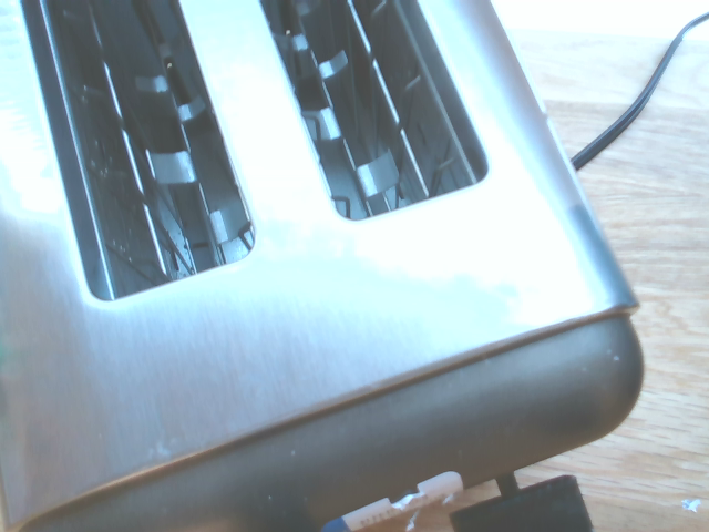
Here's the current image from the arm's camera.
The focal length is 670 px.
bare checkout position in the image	Not found.
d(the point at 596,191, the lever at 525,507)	208 millimetres.
